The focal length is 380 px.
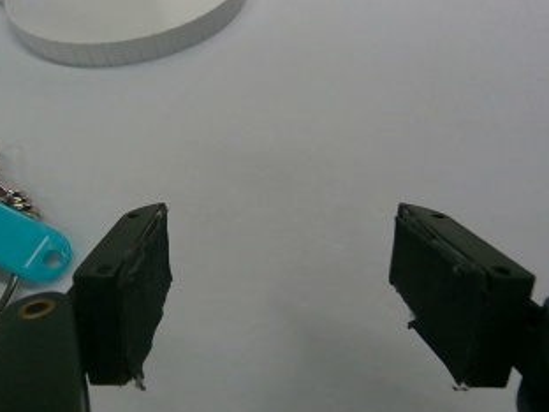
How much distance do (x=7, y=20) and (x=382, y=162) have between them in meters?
0.273

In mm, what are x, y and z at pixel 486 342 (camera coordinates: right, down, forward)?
(38, 24, 70)

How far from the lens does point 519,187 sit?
177 mm

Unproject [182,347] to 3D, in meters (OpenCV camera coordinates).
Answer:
(-0.034, 0.051, 0.136)

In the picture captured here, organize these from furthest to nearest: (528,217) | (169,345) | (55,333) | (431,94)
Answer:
(431,94)
(528,217)
(169,345)
(55,333)

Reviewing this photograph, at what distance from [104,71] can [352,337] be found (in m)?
0.201

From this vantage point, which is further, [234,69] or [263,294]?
[234,69]

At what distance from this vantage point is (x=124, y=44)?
0.720ft

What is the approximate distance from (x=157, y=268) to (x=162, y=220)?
12 mm

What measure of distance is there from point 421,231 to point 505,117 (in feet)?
0.492

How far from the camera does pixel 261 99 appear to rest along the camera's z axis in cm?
20.9

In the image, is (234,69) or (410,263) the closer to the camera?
(410,263)

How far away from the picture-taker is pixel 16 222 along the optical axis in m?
0.146

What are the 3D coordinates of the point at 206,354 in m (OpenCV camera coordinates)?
(-0.024, 0.053, 0.135)

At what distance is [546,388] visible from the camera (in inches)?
2.50

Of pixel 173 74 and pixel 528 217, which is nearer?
pixel 528 217

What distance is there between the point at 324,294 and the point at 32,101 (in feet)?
0.635

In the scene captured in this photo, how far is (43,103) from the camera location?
0.208m

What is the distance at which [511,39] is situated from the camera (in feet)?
0.779

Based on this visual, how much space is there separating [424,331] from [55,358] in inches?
2.86

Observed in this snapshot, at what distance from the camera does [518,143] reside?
0.192 m

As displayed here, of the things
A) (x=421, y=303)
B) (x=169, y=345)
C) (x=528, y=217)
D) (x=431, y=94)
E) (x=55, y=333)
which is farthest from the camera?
(x=431, y=94)

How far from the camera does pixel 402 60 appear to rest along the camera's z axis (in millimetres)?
226
